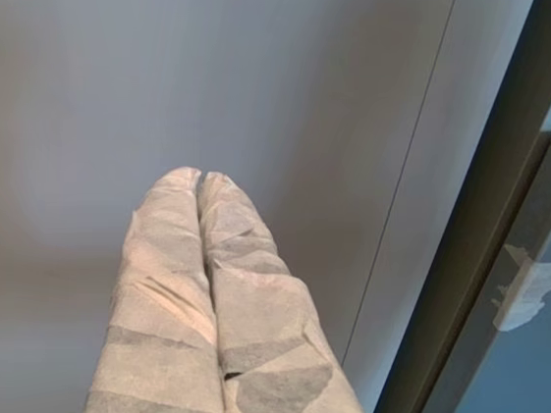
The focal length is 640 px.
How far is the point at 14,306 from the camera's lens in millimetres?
604

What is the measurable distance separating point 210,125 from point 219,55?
0.204ft

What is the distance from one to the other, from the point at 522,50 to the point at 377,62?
144mm

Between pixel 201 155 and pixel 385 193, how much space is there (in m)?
0.193

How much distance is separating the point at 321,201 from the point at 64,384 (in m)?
0.359

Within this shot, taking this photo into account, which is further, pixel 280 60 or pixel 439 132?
pixel 439 132

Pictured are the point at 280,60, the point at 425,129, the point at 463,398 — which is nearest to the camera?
the point at 280,60

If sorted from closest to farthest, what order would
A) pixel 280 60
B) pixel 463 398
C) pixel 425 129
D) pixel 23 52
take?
pixel 23 52 → pixel 280 60 → pixel 425 129 → pixel 463 398

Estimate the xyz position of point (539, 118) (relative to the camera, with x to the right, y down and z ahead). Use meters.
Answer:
(0.221, -0.076, 0.619)

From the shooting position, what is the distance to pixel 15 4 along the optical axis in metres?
0.422

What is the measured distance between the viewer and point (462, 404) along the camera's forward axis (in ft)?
2.550

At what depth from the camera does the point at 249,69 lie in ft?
1.689

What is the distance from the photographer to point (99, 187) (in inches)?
21.36

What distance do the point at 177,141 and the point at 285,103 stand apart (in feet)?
0.309

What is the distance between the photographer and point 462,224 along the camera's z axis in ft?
2.390

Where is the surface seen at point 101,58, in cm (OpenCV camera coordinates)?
(-13.0, -11.2, 46.8)

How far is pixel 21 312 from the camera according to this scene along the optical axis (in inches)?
24.05

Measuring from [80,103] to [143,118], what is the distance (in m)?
0.053

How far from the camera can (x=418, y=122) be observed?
23.78 inches

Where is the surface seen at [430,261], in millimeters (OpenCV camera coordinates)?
(159, 59, 737)

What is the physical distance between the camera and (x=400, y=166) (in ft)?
2.071

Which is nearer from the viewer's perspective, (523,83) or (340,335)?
(523,83)

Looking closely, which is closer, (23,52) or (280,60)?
(23,52)
